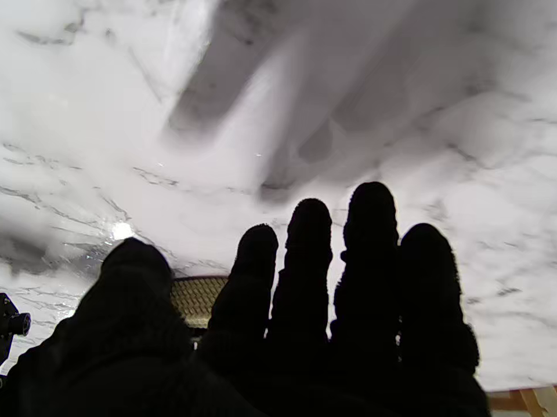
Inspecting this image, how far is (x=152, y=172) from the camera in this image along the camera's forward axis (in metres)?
0.160

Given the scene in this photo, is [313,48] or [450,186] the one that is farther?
[450,186]

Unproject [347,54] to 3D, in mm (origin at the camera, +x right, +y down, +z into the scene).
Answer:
(23, -52, 108)

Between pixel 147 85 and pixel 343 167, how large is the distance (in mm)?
88

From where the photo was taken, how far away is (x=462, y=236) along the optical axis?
0.175 m

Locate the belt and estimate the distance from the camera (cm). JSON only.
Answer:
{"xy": [200, 296], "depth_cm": 24.6}

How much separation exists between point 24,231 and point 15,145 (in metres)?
0.091

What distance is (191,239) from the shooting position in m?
0.204

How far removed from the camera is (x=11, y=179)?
0.578 ft

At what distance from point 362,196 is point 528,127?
0.226 feet

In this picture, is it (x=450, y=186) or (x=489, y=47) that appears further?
(x=450, y=186)

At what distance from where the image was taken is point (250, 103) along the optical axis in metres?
0.126

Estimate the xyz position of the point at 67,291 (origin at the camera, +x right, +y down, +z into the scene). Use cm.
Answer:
(-19.4, 7.6, 29.0)

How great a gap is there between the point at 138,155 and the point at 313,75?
3.55 inches

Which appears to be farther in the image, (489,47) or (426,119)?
(426,119)

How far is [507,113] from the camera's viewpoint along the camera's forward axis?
0.384ft

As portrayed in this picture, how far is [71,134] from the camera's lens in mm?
147

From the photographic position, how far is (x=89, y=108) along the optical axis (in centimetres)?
13.5
